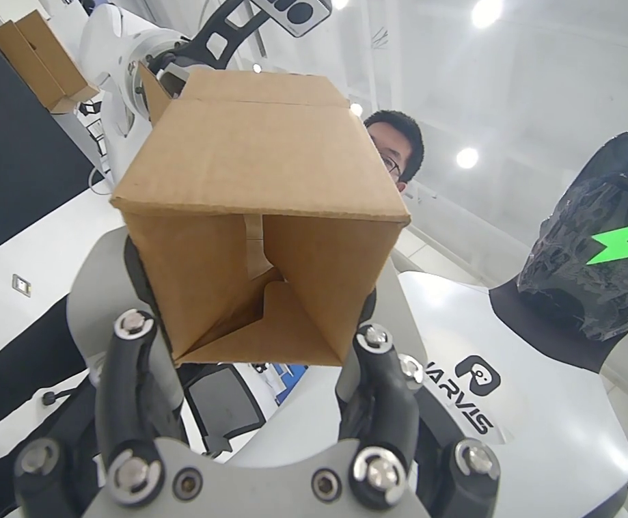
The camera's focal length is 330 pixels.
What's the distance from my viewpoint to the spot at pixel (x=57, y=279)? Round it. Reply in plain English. Depth: 74 inches.
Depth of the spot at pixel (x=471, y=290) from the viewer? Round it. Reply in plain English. Depth: 16 inches.
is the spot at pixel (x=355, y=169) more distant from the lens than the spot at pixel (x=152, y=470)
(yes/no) yes
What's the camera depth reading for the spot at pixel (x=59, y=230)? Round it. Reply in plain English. Estimated at 90 inches.
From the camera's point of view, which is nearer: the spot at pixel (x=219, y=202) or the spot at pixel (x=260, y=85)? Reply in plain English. Closer: the spot at pixel (x=219, y=202)
